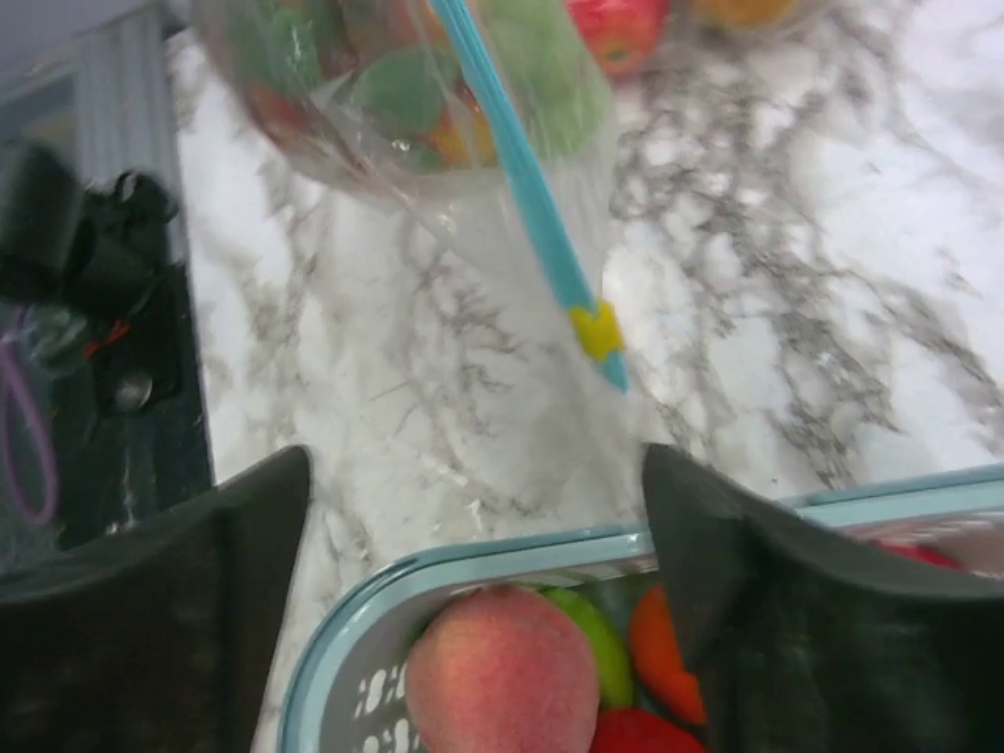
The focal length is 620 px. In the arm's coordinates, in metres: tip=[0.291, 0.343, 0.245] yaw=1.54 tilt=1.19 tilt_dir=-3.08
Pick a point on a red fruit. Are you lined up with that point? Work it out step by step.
Red fruit: pixel (625, 730)
Spot straight below the gripper: (571, 523)
Gap right in the picture ≈ 0.027 m
Gap up in the picture ≈ -0.086 m
Picture right, in the arm's axes = (cos(yaw), sin(yaw)) = (cos(1.54), sin(1.54)) = (0.031, 1.000)
Picture up, in the arm's axes = (-sin(yaw), cos(yaw)) = (-1.000, 0.031)
Move = gap right × picture right + gap up × picture up = 0.027 × (0.031, 1.000) + (-0.086) × (-1.000, 0.031) = (0.087, 0.024) m
Goal = tip + move = (0.291, 0.343) + (0.087, 0.024) = (0.378, 0.367) m
Length of the move = √(0.087² + 0.024²) = 0.090 m
Lined up (within 0.02 m)? 0.090 ≥ 0.02, so no
